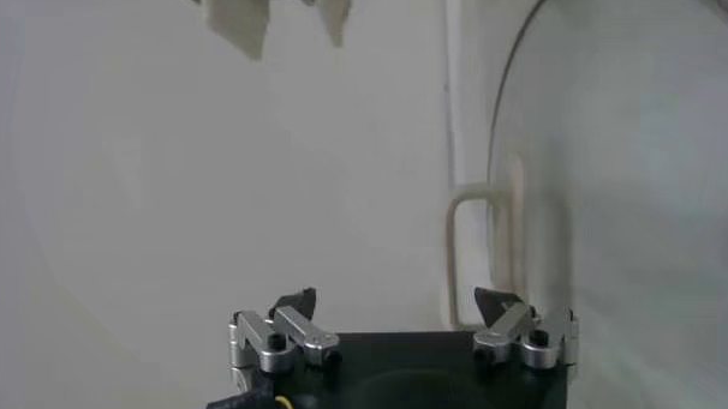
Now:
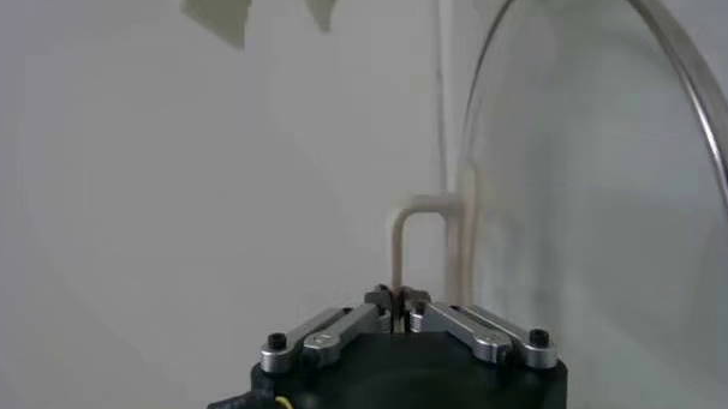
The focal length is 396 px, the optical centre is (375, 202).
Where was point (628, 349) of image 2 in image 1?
[623, 338]
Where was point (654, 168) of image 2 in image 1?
[640, 161]
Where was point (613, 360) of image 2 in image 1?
[609, 350]
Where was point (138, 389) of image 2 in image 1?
[150, 395]
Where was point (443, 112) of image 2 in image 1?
[452, 125]
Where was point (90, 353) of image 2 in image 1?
[105, 358]
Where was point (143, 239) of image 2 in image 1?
[160, 246]
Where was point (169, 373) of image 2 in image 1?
[181, 380]
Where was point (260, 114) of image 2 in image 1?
[274, 127]
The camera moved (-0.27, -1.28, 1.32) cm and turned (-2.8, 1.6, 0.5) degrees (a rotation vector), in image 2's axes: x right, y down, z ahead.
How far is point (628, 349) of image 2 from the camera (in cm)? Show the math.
In image 1: (623, 338)
Lens distortion: small
Corrected for the turn = (623, 338) rotated by (2.8, -1.6, -0.5) degrees = (605, 313)
Shift in y = 313 − 349 = -36 px
Pixels from centre = 313 − 202 = 111 px
Depth = (focal length × move down − pixels from centre × move ahead) / shift = (396 × (-1.28) − 111 × 1.32) / (-36) = (-506.88 − 146.52) / (-36) = -653.4 / (-36) = 18.1 cm
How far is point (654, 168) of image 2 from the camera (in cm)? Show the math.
In image 1: (640, 161)
Lens distortion: small
Corrected for the turn = (640, 161) rotated by (2.8, -1.6, -0.5) degrees = (625, 140)
Shift in x = 625 − 654 = -29 px
Pixels from centre = 625 − 375 = 250 px
Depth = (focal length × move right − pixels from centre × move ahead) / shift = (396 × (-0.27) − 250 × 1.32) / (-29) = (-106.92 − 330) / (-29) = -436.92 / (-29) = 15.1 cm
